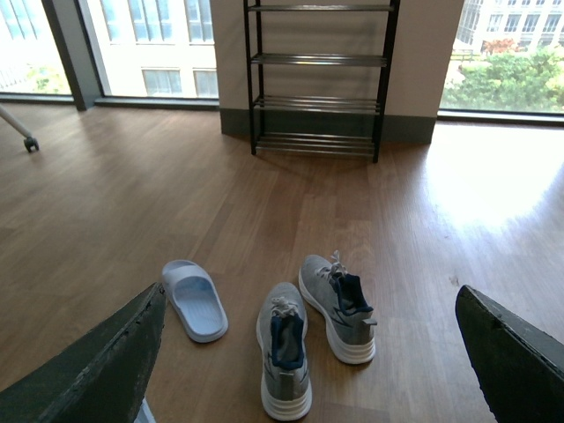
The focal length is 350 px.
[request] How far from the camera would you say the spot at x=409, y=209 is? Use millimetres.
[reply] approximately 1104 mm
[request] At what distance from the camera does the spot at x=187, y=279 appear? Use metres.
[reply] approximately 0.761 m
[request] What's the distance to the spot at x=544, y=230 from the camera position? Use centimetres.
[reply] approximately 101.4 cm
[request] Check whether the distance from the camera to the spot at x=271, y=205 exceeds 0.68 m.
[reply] yes
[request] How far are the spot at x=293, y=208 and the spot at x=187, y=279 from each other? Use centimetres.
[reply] approximately 44.1 cm
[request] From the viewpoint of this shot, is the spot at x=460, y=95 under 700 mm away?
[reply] no
